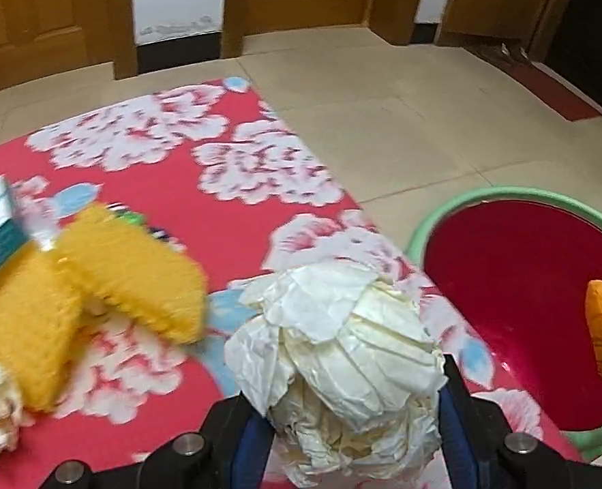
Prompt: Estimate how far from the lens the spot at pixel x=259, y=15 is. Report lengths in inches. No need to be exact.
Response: 70 in

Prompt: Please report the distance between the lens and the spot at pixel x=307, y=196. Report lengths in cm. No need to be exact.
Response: 29 cm

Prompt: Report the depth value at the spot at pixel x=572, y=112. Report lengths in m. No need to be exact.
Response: 1.76 m

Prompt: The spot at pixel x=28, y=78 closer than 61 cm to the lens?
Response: nope

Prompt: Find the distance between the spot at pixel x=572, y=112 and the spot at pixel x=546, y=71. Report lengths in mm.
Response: 540 mm

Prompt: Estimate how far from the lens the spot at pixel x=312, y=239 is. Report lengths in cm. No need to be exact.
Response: 26 cm

